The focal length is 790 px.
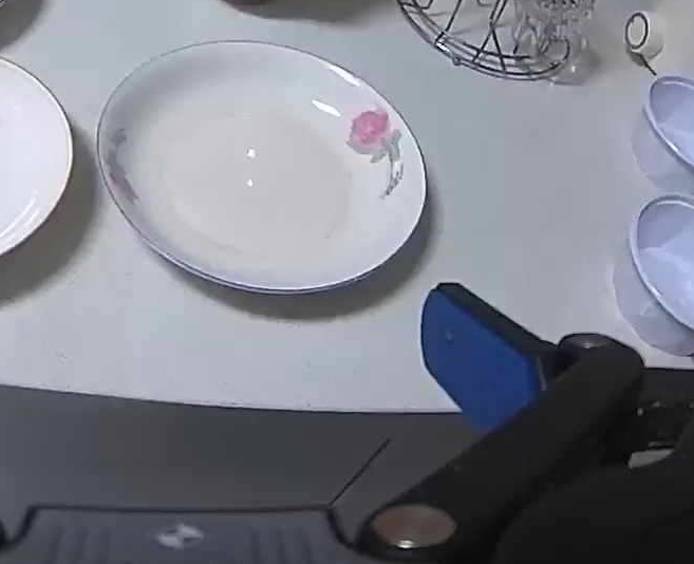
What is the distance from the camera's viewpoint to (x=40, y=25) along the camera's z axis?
1.754ft

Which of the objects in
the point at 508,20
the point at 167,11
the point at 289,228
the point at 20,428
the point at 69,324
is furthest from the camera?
the point at 508,20

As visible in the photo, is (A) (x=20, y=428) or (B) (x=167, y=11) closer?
(A) (x=20, y=428)

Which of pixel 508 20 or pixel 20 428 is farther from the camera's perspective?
pixel 508 20

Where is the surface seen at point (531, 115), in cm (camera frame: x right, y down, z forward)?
(15.1, -12.7, 61.8)

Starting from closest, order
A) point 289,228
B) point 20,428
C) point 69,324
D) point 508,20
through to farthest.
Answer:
1. point 20,428
2. point 69,324
3. point 289,228
4. point 508,20

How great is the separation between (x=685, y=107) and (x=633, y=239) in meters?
0.22

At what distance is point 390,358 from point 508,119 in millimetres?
247

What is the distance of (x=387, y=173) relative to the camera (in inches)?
20.18

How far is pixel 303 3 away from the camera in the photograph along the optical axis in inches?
24.72

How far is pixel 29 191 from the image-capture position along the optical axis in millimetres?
440

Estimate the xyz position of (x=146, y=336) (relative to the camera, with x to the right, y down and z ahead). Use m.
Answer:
(-0.107, 0.031, 0.421)

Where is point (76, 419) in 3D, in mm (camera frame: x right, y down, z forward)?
(-133, 74, 386)

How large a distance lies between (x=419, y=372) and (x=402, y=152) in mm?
145

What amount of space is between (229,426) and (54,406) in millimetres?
90

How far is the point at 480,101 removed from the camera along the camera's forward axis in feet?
2.01

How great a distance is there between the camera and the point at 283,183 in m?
0.50

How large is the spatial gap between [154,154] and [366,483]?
238 mm

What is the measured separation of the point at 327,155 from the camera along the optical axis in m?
0.52

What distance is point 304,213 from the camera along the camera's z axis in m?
0.49

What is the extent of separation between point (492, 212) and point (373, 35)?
19.0 cm

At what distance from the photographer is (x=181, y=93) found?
506 millimetres
